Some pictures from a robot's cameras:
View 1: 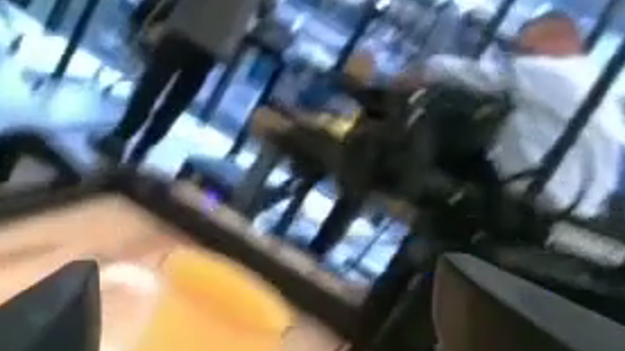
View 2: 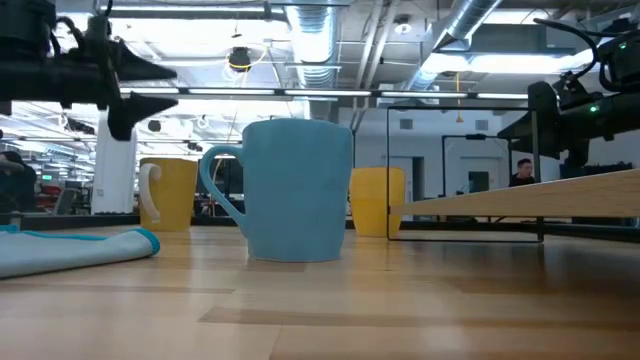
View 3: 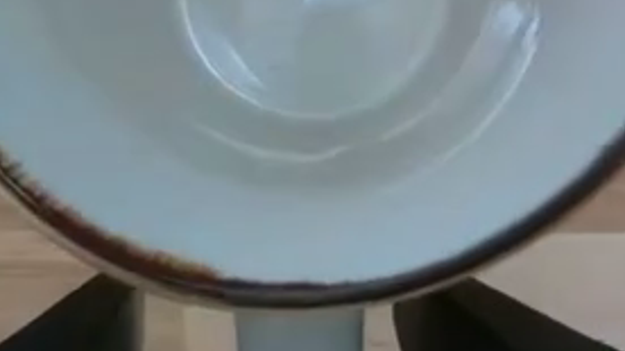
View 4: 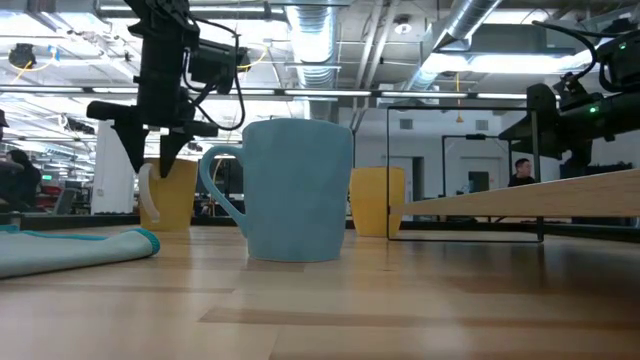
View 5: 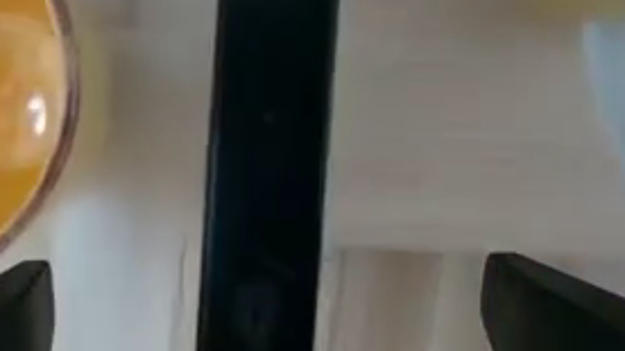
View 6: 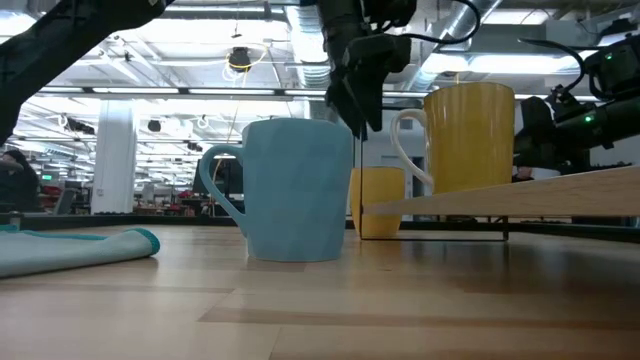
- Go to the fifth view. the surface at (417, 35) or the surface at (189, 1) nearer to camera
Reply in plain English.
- Of the surface at (417, 35) and the surface at (189, 1), the shallower in depth is the surface at (417, 35).
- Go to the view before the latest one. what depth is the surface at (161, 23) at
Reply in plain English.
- Relative to the camera, the surface at (161, 23) sits at a depth of 0.234 meters.
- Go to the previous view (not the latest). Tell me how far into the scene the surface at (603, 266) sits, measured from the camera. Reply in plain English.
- The surface at (603, 266) appears at a camera distance of 0.261 meters.
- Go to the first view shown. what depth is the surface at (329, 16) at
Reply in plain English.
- From the lens, the surface at (329, 16) is about 3.866 meters away.
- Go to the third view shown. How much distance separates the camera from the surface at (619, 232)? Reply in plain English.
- The distance between the lens and the surface at (619, 232) is 0.198 meters.
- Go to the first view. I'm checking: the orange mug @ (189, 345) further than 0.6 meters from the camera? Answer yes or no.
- No
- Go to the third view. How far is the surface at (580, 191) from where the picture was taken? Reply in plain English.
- The depth of the surface at (580, 191) is 0.074 meters.
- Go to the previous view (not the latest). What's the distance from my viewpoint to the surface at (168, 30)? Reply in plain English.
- The image puts the surface at (168, 30) at a depth of 0.235 meters.
